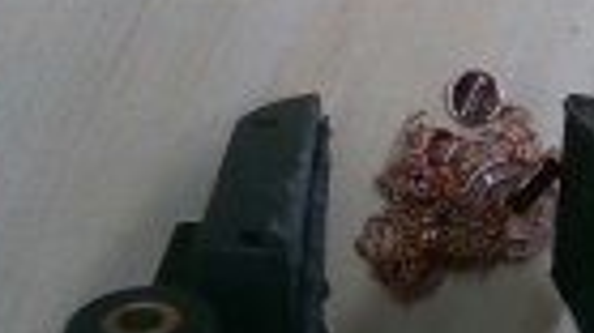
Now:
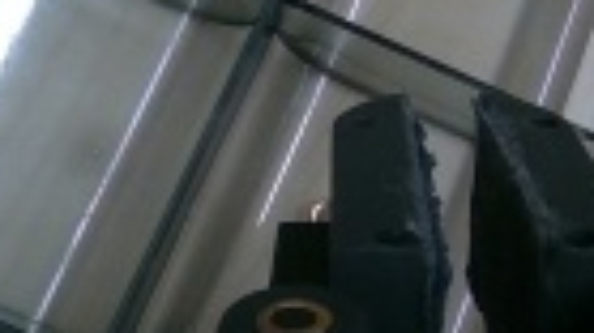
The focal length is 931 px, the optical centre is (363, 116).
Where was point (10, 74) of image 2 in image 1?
out of view
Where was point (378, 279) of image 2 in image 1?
on the gripper
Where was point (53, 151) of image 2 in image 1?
out of view
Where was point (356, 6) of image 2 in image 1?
out of view
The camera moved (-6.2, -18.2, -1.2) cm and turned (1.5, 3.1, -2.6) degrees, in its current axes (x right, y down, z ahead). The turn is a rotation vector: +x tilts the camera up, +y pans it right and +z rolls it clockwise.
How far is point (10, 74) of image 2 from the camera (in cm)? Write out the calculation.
Match in image 1: out of view, so can't triangulate
Depth by eye ≈ 15.5 cm
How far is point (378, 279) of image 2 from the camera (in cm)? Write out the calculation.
Match in image 1: it moves with the camera, so can't triangulate
Depth by eye ≈ 7.9 cm
